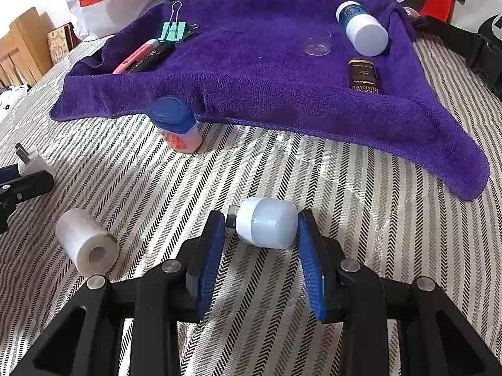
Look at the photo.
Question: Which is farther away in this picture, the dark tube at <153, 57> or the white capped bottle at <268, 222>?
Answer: the dark tube

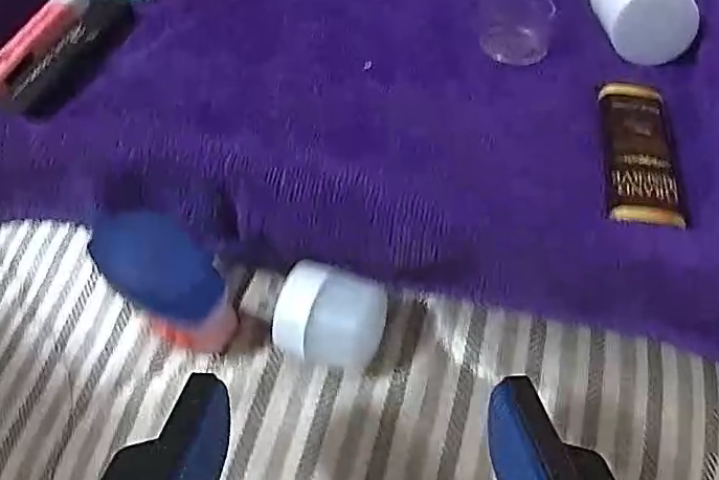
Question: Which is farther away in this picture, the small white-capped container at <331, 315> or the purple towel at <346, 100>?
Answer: the purple towel

